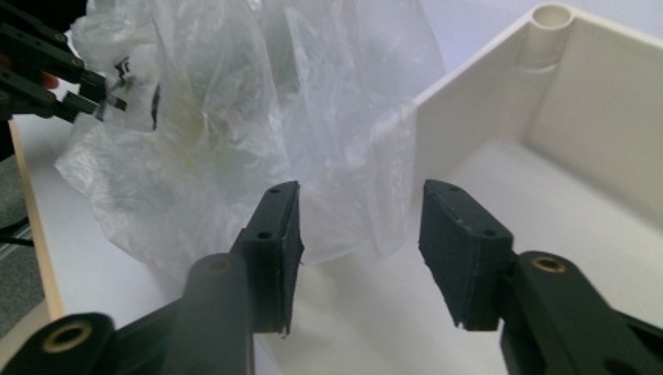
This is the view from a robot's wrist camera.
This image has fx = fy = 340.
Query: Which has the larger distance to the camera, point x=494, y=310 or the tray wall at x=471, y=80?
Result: the tray wall at x=471, y=80
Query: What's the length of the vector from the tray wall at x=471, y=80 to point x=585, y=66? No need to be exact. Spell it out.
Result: two inches
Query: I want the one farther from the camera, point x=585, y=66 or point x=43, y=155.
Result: point x=43, y=155
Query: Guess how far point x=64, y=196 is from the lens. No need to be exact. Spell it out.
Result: eleven inches
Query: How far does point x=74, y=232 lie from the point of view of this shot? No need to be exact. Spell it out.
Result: ten inches
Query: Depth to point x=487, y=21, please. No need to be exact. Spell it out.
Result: eleven inches
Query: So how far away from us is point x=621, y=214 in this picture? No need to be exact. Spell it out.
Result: seven inches
